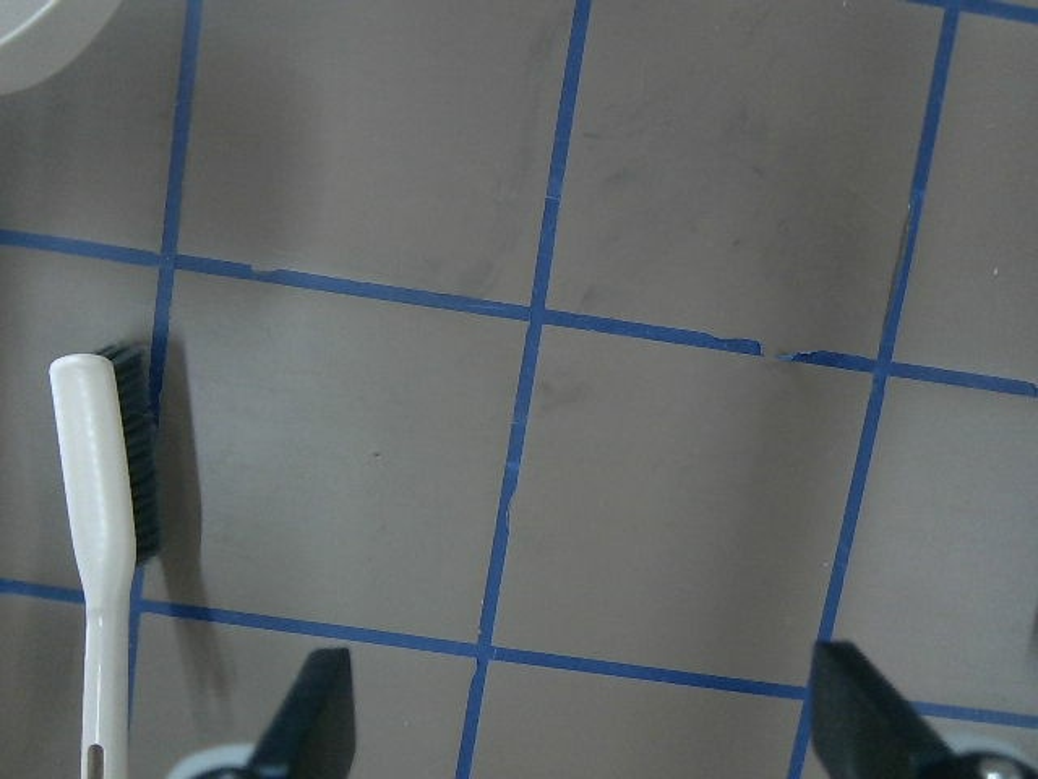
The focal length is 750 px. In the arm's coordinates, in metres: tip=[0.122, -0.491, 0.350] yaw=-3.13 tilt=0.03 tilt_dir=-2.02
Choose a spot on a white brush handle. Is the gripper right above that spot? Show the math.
White brush handle: at (85, 390)
Going straight down, the gripper lands at: (535, 441)
Offset right in the picture ≈ -0.268 m
Offset up in the picture ≈ 0.044 m
Picture right, in the arm's axes = (cos(yaw), sin(yaw)) = (cos(-3.13), sin(-3.13)) = (-1.000, -0.012)
Picture up, in the arm's axes = (-sin(yaw), cos(yaw)) = (0.012, -1.000)
Move = offset right * picture right + offset up * picture up = -0.268 * (-1.000, -0.012) + 0.044 * (0.012, -1.000) = (0.269, -0.041) m
Target = tip + move = (0.122, -0.491) + (0.269, -0.041) = (0.391, -0.532) m
Length of the move = sqrt(0.269^2 + (-0.041)^2) = 0.272 m
Lined up (within 0.02 m)? 0.272 >= 0.02, so no
